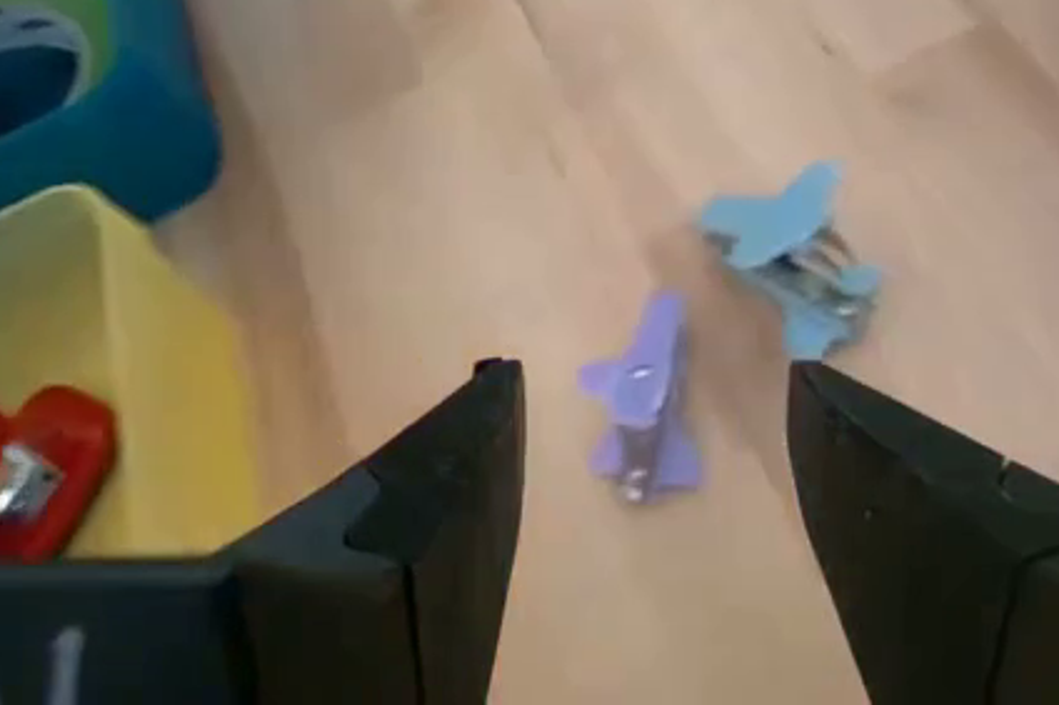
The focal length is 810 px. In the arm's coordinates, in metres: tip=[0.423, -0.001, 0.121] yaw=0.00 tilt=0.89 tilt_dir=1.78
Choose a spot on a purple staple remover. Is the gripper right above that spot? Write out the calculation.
Purple staple remover: pixel (645, 471)
Spot straight below the gripper: (749, 557)
Gap right in the image ≈ -0.025 m
Gap up in the image ≈ 0.023 m
Image right, in the arm's axes = (cos(yaw), sin(yaw)) = (cos(0.00), sin(0.00)) = (1.000, 0.000)
Image up, in the arm's axes = (-sin(yaw), cos(yaw)) = (0.000, 1.000)
Move = gap right · image right + gap up · image up = -0.025 · (1.000, 0.000) + 0.023 · (0.000, 1.000) = (-0.025, 0.023) m
New position = tip + move = (0.423, -0.001) + (-0.025, 0.023) = (0.398, 0.022) m
Length of the move = √((-0.025)² + 0.023²) = 0.034 m
Lined up (within 0.02 m)? 0.034 ≥ 0.02, so no
